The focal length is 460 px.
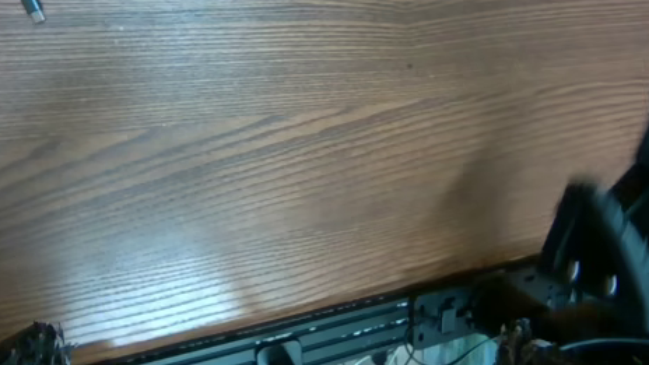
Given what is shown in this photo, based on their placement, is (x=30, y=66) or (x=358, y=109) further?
(x=358, y=109)

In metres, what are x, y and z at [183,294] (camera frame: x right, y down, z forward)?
(-0.130, 0.104, 0.410)

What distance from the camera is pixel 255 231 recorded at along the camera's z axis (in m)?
0.423

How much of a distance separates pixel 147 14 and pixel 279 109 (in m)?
0.131

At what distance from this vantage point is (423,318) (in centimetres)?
50.4

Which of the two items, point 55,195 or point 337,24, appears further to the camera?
point 337,24

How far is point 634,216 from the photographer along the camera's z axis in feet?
1.028

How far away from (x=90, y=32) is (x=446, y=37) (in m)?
0.320

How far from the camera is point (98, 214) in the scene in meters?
0.362

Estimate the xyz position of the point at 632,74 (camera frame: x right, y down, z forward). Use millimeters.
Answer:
(364, -127, 569)

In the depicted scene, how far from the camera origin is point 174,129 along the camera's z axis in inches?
14.58

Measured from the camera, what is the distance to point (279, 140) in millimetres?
410

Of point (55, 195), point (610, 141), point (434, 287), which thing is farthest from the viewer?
point (610, 141)

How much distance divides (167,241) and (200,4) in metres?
0.201

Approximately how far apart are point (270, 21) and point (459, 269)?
0.348 m

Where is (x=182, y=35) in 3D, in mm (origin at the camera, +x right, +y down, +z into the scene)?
(-113, -117, 355)

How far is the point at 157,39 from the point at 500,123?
0.360 meters

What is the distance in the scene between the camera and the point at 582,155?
571 mm

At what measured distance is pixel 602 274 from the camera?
10.91 inches

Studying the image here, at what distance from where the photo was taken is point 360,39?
417mm

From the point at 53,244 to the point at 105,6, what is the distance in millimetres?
193

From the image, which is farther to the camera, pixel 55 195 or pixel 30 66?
pixel 55 195

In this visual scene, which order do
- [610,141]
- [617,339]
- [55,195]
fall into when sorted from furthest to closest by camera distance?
[610,141] > [617,339] > [55,195]
